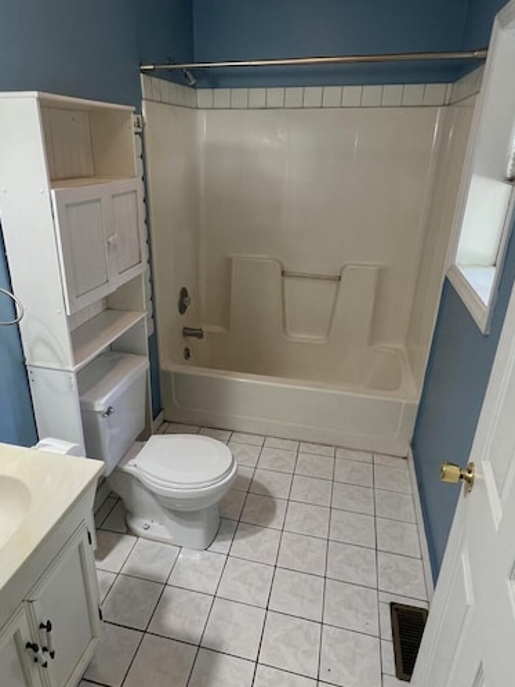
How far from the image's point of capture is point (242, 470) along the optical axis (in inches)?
93.4

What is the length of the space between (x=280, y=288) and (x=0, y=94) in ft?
6.93

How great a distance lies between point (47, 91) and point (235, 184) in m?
1.57

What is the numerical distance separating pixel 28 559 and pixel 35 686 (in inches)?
16.1

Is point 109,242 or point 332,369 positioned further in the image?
point 332,369

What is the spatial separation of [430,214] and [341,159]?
2.00 feet

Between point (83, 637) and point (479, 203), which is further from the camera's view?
point (479, 203)

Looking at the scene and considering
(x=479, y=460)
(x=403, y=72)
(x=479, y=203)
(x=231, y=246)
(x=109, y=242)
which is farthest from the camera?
(x=231, y=246)

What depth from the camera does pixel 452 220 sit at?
227cm

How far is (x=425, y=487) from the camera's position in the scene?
215 cm

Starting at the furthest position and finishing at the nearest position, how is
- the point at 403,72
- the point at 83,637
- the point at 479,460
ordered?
the point at 403,72
the point at 83,637
the point at 479,460

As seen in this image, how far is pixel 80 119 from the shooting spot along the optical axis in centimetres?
168

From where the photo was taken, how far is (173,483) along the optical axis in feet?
5.72

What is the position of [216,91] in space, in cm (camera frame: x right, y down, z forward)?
(-27, -152, 276)

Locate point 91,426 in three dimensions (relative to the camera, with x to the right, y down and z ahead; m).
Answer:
(-0.63, 0.31, 1.68)

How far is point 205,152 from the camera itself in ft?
9.50

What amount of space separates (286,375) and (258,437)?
2.29 ft

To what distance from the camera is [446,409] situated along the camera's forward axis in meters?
1.93

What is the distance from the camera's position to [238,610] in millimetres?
1671

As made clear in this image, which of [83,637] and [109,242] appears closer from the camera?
[83,637]

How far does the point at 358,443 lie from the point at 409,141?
5.64 feet

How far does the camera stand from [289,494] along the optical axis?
2242 mm

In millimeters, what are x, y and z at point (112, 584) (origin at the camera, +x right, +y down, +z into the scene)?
(-565, 921, 1730)
